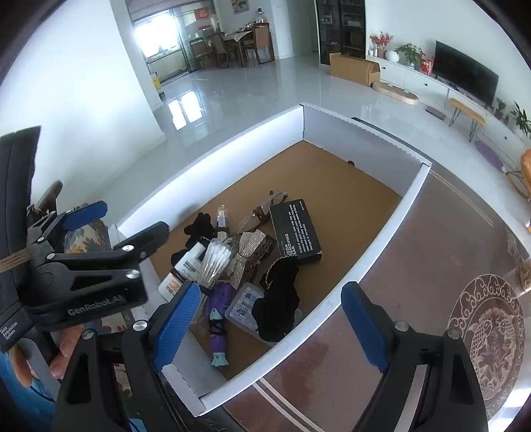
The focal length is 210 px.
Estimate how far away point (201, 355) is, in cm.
23.9
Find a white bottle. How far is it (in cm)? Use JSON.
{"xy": [187, 269], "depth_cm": 26.7}
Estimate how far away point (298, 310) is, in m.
0.27
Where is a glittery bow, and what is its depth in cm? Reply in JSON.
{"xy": [255, 245], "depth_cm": 30.0}
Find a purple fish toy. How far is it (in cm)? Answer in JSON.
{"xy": [222, 294], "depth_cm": 27.5}
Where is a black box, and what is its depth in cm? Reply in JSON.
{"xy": [292, 222], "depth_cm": 32.0}
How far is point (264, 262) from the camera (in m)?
0.32
